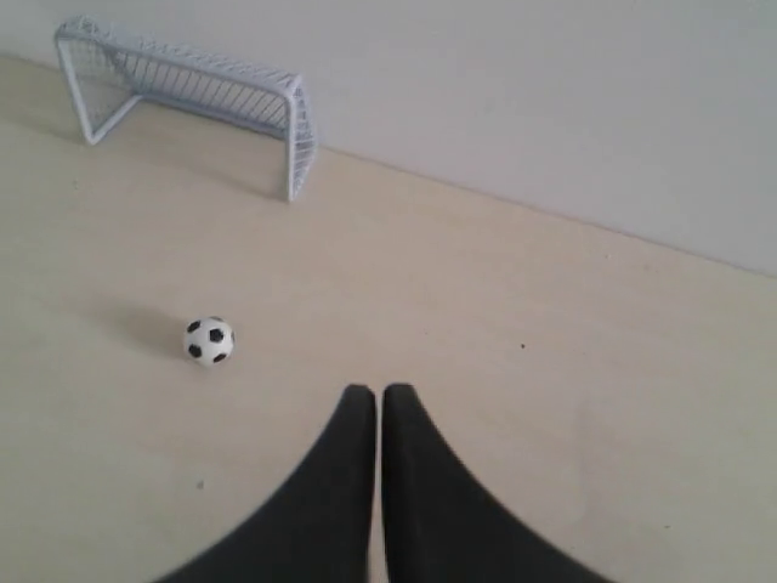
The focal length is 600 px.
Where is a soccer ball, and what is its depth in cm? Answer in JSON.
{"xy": [209, 339], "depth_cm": 41.9}
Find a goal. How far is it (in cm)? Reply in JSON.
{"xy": [114, 69], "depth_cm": 57.8}
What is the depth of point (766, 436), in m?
0.480
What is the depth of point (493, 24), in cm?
47.2
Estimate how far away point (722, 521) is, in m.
0.429
